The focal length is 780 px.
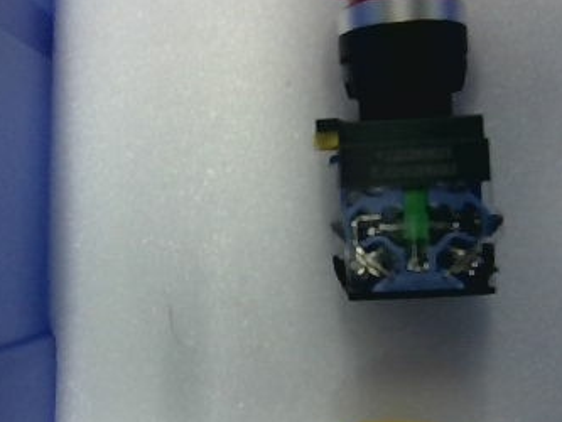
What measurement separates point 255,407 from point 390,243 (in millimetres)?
61

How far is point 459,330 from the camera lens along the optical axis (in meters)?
0.197

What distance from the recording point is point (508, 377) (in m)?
0.196

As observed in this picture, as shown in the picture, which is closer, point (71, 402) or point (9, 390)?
point (9, 390)

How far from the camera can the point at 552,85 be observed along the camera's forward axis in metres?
0.198

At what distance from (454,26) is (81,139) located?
0.097m

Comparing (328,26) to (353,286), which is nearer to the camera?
(353,286)

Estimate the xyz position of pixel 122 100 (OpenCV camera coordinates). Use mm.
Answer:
(-41, -28, 204)

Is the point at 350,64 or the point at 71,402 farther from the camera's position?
the point at 71,402

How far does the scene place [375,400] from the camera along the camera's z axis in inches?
7.78

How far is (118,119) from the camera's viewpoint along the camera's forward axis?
20.4 cm

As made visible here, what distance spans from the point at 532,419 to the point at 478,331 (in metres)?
0.026

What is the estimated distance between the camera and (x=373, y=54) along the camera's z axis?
17.2 cm

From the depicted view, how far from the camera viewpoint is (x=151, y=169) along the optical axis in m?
0.203

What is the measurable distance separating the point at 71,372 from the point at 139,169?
5.5 centimetres

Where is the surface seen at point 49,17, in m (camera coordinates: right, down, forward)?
(-0.059, -0.049, 0.203)

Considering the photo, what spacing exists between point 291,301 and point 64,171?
67 millimetres

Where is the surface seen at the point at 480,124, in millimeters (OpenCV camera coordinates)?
(43, -19, 169)

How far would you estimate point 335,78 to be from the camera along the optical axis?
20.1 centimetres

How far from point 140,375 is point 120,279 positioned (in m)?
0.025

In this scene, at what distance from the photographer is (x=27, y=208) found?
0.191 meters
